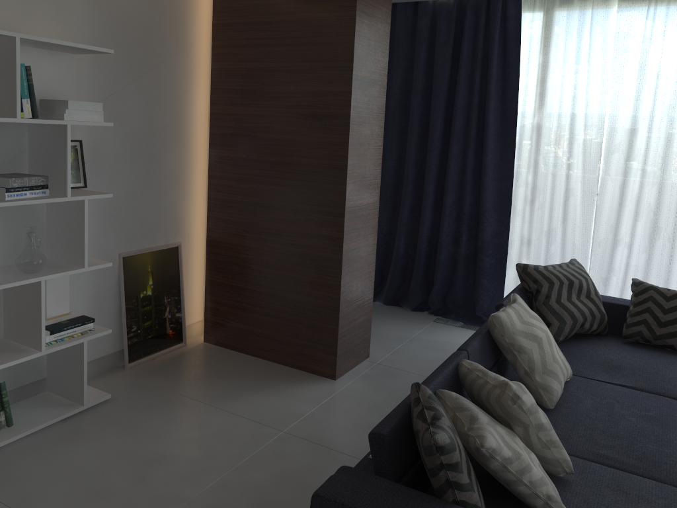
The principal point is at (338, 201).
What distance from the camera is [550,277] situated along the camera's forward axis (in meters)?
3.49

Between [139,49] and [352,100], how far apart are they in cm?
129

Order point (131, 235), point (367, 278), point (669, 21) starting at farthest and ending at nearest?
point (669, 21) > point (367, 278) > point (131, 235)

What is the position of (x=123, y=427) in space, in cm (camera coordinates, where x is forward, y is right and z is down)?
(283, -104, 109)

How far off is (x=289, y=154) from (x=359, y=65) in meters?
0.67

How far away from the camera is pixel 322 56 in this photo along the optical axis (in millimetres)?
3361

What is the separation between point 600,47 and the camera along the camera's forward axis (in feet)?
13.7

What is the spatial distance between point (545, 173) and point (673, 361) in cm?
171

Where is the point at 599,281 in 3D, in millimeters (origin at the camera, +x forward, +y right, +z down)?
(4325, 1932, 589)

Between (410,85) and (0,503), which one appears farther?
(410,85)

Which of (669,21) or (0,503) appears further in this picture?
(669,21)

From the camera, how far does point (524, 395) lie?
78.4 inches

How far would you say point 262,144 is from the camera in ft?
11.9

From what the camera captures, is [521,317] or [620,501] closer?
[620,501]

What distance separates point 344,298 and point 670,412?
1726 millimetres

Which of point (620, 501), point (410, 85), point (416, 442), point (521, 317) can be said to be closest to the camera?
point (416, 442)

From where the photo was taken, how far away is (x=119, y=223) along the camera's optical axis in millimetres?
3420

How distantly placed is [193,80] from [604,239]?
123 inches

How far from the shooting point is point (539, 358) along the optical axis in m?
2.62

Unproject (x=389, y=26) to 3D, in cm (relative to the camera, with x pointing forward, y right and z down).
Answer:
(362, 32, -109)

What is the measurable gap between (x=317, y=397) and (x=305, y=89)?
1.76 metres

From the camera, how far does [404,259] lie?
16.4 ft

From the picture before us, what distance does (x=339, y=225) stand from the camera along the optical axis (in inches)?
134
